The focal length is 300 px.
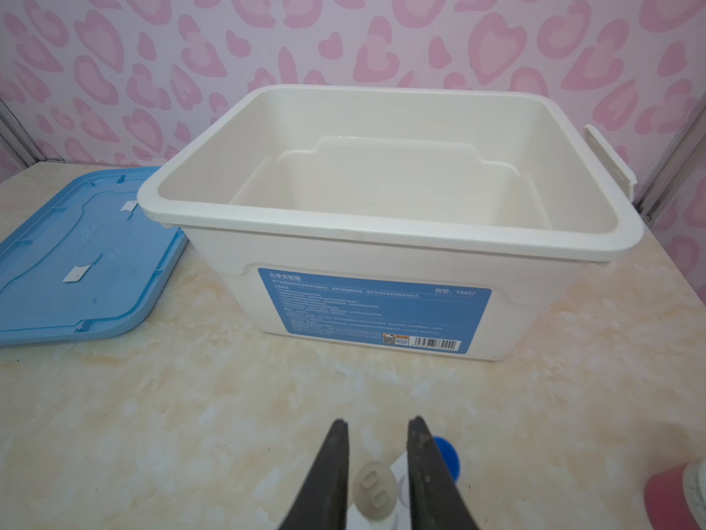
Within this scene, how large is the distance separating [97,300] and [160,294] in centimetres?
6.8

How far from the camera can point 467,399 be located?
27.0cm

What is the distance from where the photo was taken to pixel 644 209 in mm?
452

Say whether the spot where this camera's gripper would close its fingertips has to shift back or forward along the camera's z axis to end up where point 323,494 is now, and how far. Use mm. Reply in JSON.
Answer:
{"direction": "back", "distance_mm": 29}

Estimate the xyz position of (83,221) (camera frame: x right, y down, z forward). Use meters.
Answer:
(-0.411, -0.063, 0.490)

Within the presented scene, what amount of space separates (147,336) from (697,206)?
74.6 centimetres

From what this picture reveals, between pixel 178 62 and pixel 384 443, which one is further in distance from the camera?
pixel 178 62

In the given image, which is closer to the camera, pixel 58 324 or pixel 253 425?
pixel 253 425

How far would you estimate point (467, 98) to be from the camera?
314 mm

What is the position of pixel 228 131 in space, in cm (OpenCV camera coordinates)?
(-11.6, -11.7, 28.9)

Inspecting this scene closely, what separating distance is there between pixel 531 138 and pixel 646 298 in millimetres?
230

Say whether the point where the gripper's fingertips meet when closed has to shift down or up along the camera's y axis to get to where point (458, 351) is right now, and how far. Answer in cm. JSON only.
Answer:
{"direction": "down", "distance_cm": 2.8}

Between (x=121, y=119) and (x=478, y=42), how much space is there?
2.090 feet

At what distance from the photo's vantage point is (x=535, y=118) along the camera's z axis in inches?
11.71

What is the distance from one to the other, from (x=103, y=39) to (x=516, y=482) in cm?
77.1

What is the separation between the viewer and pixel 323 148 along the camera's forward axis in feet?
1.25

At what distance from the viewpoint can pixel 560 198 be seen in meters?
0.23

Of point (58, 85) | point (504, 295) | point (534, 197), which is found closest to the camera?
point (504, 295)

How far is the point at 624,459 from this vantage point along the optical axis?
22.7 cm

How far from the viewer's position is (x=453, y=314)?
23.7cm

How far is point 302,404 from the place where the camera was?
0.28m

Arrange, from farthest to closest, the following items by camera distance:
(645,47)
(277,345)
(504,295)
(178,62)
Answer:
1. (178,62)
2. (645,47)
3. (277,345)
4. (504,295)

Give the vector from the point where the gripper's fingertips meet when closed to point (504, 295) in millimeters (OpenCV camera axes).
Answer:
(104, -30, 113)

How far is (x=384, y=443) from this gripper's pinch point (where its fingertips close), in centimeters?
18.6

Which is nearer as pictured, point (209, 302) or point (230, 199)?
point (230, 199)

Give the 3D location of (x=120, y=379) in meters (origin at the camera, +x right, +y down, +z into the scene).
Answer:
(-0.230, 0.107, 0.314)

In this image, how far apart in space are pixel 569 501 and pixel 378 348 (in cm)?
19.1
